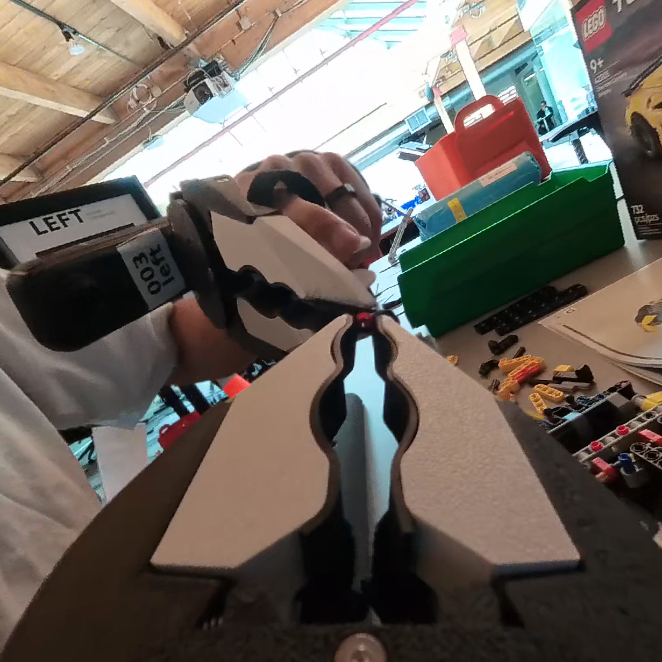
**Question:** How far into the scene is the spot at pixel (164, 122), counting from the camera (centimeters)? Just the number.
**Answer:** 529.1

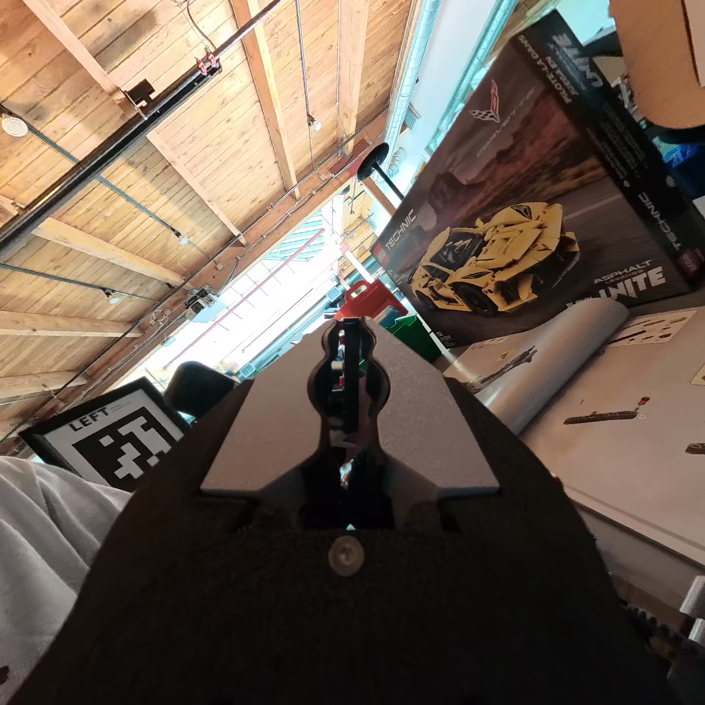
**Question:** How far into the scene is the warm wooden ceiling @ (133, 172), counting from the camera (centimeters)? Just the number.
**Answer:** 298.0

